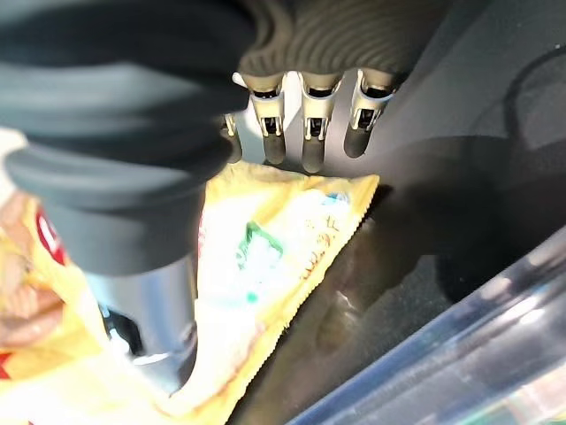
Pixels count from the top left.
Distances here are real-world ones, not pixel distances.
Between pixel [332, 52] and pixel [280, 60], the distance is 0.5in.
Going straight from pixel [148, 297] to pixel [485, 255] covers 4.3in.
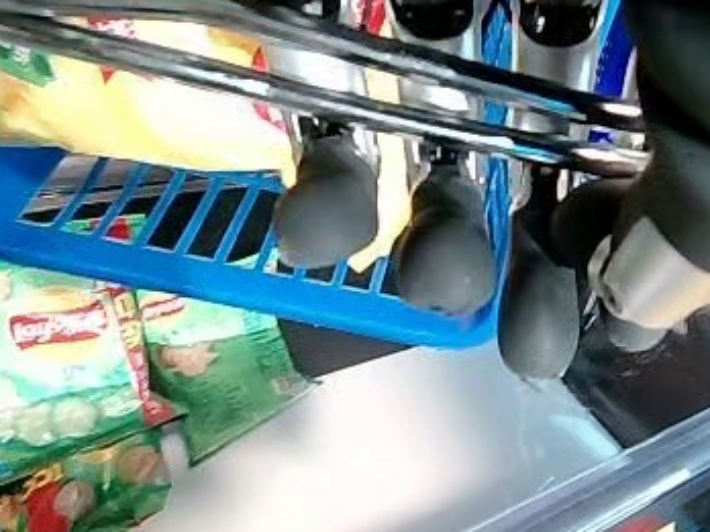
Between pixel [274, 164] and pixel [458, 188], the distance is 7.1in.
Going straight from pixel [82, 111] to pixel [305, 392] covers 19.8in.
